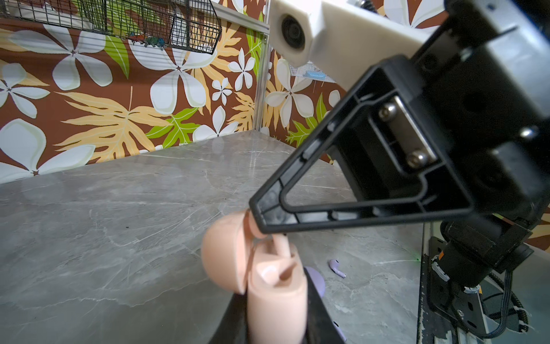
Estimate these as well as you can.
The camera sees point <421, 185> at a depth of 7.3 cm.
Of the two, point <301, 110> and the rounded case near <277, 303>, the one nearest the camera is the rounded case near <277, 303>.
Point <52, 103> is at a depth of 41.7 cm.
